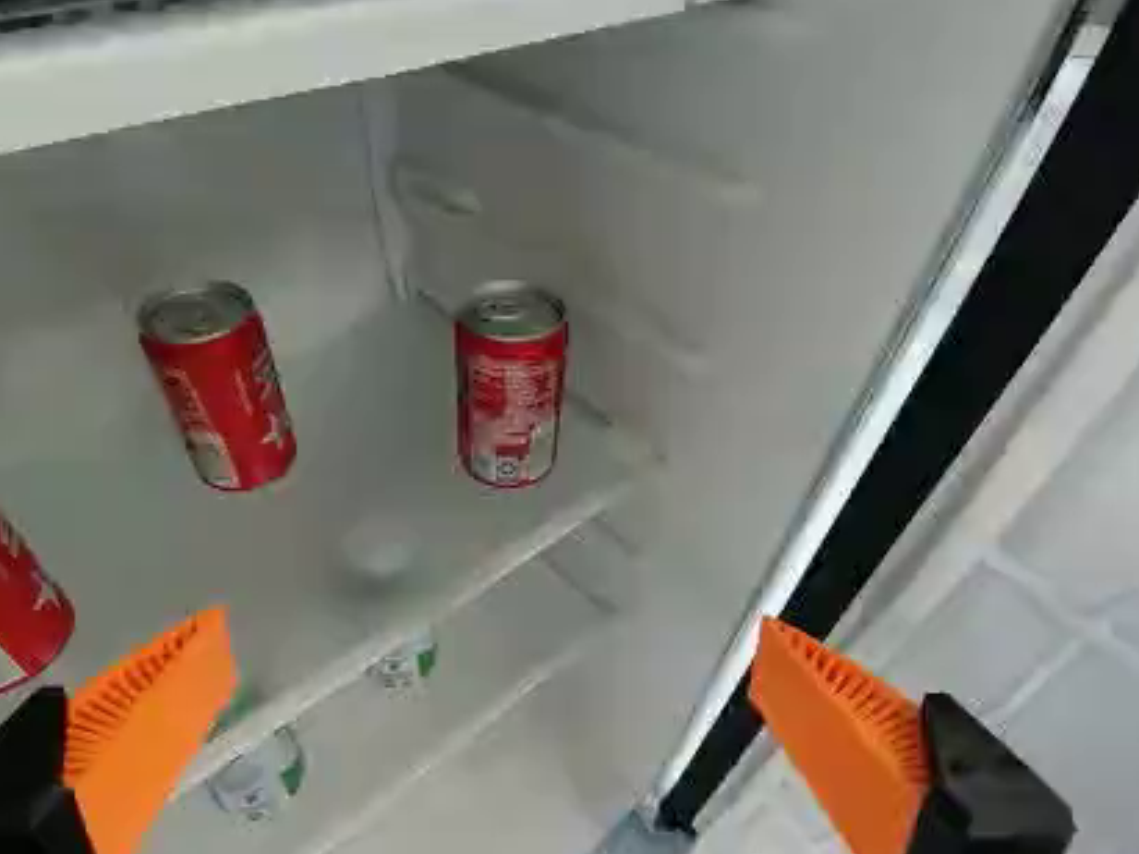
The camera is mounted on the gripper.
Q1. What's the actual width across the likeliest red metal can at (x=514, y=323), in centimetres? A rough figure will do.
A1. Close to 5 centimetres.

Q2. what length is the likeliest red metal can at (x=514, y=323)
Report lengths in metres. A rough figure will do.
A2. Best guess, 0.11 metres.

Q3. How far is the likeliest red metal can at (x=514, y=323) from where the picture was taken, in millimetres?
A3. It's 318 millimetres away.

